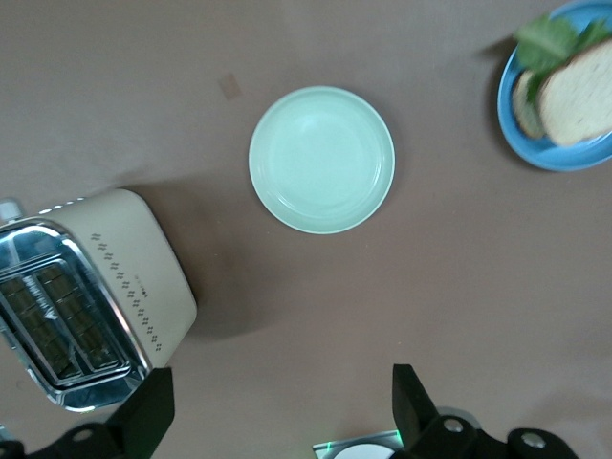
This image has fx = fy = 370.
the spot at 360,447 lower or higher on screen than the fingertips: lower
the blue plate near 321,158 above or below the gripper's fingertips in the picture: above
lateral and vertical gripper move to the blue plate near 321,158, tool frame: right 2.8 cm, up 13.7 cm
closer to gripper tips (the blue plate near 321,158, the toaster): the toaster
